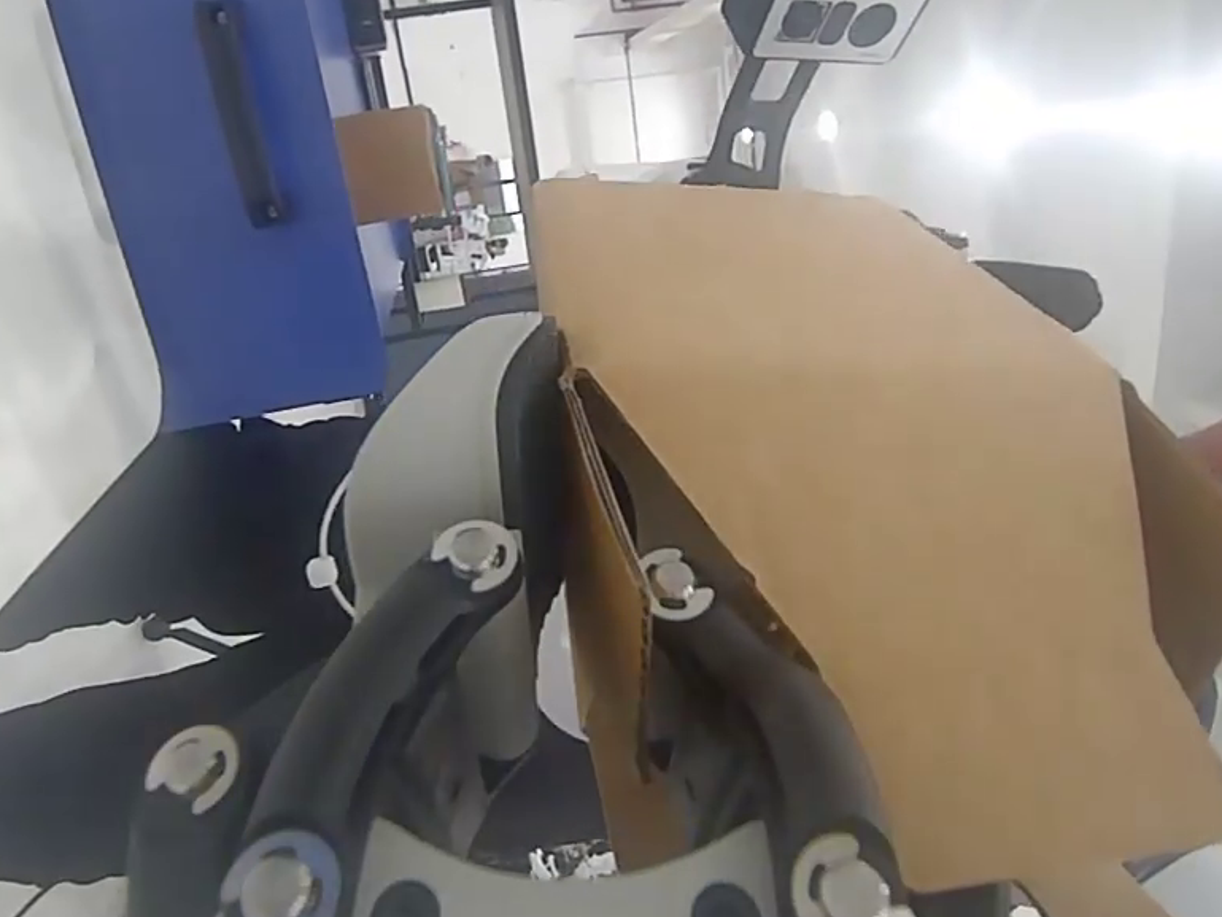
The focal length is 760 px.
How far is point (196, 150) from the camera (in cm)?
48.0
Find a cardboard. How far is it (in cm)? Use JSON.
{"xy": [386, 147], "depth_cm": 58.8}
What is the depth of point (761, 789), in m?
0.07
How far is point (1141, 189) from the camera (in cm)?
487.7
